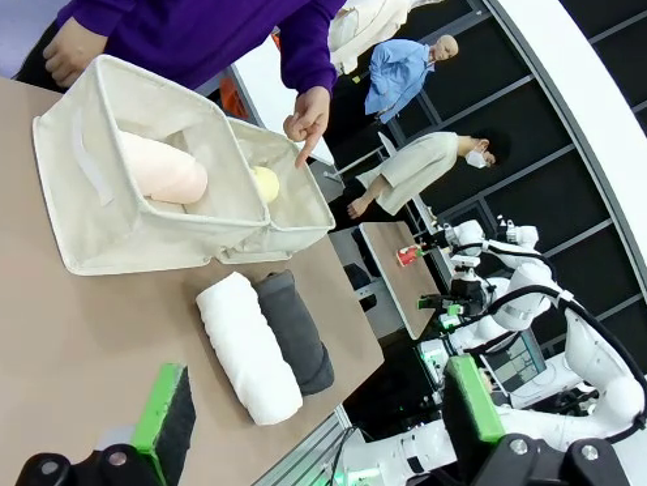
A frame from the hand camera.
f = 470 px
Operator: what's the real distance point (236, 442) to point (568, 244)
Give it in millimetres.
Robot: 4044 millimetres
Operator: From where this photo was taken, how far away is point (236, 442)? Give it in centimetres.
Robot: 58.5 centimetres
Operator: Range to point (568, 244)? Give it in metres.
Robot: 3.887 metres
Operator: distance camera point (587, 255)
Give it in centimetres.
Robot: 382.3 centimetres
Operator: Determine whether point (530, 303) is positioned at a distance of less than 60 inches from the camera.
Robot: Yes
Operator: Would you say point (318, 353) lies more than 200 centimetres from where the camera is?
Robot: No
